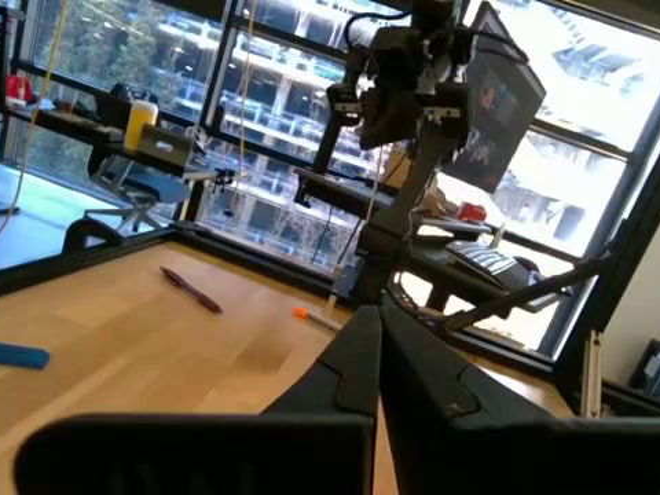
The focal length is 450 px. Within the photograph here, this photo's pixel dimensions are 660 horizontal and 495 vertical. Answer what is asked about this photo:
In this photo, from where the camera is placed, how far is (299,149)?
10.422ft

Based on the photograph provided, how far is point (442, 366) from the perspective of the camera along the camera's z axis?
0.240 ft

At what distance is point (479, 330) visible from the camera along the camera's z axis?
2.766ft

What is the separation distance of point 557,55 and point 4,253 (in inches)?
132.58

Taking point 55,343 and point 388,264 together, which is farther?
point 388,264

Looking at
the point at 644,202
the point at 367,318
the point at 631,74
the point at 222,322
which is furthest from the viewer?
the point at 631,74

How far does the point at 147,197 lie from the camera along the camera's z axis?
282.1cm

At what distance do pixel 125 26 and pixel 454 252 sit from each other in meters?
3.180

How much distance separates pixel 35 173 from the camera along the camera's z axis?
342.4cm

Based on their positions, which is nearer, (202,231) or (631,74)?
(202,231)

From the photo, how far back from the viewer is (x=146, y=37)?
3.205 metres

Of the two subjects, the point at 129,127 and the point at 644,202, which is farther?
the point at 129,127

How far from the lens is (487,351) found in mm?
772

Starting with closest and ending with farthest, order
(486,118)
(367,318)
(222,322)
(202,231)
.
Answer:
(367,318) < (222,322) < (202,231) < (486,118)

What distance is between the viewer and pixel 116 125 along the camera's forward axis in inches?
84.72

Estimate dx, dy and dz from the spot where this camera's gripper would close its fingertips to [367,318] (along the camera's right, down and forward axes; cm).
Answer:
(-0.4, -0.5, -1.2)

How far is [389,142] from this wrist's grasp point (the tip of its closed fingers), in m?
0.434

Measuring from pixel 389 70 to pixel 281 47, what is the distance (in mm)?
2849

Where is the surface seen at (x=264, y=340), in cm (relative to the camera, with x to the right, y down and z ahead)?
(-8.0, 11.5, 55.1)

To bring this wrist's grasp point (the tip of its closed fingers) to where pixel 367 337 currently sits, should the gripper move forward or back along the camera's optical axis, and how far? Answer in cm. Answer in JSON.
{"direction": "back", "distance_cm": 2.3}

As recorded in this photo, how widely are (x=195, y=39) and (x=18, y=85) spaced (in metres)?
1.339

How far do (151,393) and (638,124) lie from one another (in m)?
3.276

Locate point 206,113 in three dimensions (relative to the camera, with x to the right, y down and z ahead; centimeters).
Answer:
(-88.3, -96.3, 322.1)

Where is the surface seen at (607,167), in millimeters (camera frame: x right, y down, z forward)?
(1784, -517, 2811)

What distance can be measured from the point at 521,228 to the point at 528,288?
2356 millimetres

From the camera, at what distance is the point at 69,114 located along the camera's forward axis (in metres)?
2.086

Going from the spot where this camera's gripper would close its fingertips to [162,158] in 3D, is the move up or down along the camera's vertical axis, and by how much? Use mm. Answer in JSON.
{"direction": "up", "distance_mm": 391}
